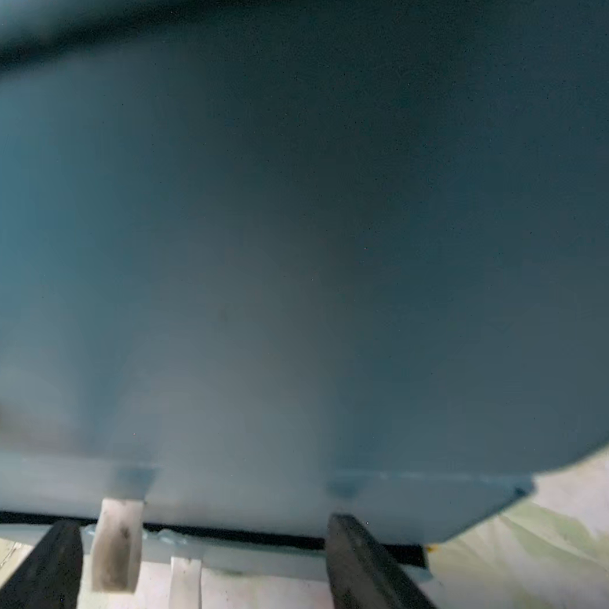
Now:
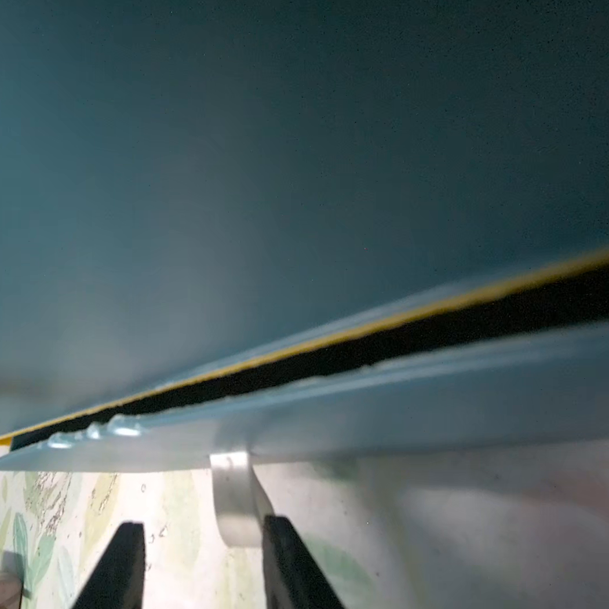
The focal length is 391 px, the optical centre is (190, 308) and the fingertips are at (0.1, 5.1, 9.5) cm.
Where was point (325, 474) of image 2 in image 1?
[218, 573]
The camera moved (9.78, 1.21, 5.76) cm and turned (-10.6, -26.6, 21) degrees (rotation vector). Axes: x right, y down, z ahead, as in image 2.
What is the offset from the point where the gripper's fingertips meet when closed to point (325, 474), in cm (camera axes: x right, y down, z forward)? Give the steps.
Same point in image 1: (218, 573)
Lens distortion: small
With the camera's turn undone = (218, 573) rotated by (10.6, 26.6, -21) degrees = (501, 457)
Disparity in x = 501 - 325 = 176 px
Pixels from centre = 501 - 190 = 311 px
Depth = (focal length * move right - pixels from centre * move ahead) / disparity = (391 * 9.78 - 311 * 5.76) / 176 = (3823.98 - 1791.36) / 176 = 2032.62 / 176 = 11.5 cm
Right of the camera ~ 4.0 cm
Down from the camera ~ 4.6 cm
Offset = (right, down, depth) - fingertips = (4.0, 4.6, 11.5) - (0.1, 5.1, 9.5) = (3.9, -0.5, 2.0) cm
Would closing now pinch that exact spot? no
